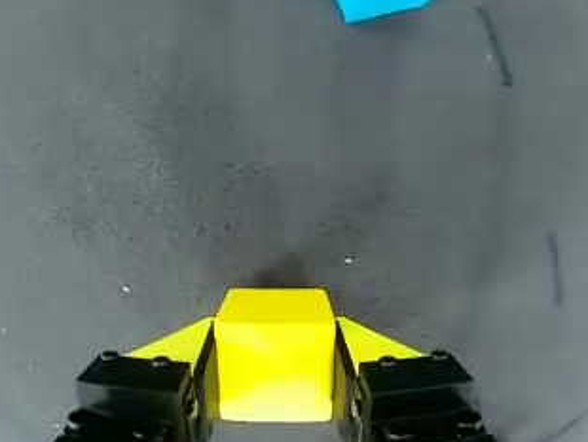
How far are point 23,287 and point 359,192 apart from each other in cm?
12.9

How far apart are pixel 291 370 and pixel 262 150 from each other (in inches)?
2.65

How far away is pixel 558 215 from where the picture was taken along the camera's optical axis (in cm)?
13.2

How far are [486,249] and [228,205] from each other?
0.091m

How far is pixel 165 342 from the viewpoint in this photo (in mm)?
87

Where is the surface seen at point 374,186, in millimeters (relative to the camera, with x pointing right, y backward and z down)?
(26, -128, -11)

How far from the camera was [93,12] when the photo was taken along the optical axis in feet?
0.382

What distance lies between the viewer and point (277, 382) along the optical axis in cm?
9.6

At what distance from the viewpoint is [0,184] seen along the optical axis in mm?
122

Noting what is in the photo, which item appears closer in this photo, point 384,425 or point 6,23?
point 384,425

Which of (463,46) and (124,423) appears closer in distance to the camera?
(124,423)

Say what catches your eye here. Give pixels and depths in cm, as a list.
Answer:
- black table (90, 116): 12.1 cm

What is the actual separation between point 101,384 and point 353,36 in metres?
0.122

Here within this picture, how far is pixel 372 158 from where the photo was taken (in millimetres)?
127

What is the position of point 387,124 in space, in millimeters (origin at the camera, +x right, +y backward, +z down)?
(31, -126, -31)

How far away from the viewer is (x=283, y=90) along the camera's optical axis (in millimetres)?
123

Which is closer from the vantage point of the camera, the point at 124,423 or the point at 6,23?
the point at 124,423

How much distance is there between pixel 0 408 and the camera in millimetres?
133
